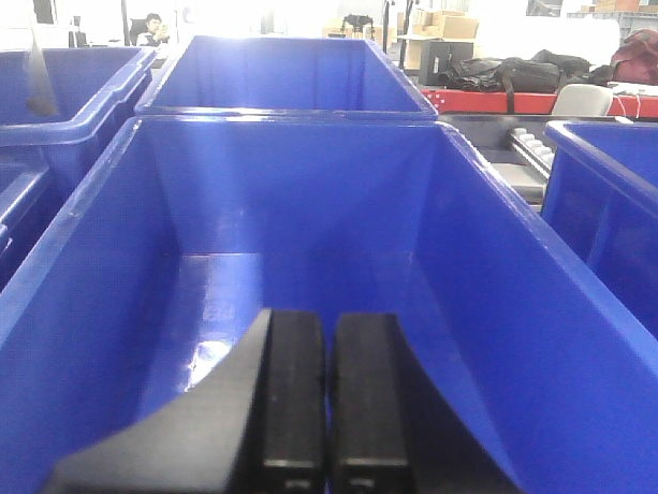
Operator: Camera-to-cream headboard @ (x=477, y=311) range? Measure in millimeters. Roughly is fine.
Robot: This photo doesn't show any cream headboard.
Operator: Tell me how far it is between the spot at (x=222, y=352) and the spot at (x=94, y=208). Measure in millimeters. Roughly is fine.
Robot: ~178 millimeters
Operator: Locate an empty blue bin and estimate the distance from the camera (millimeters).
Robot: (x=294, y=195), 600 millimeters
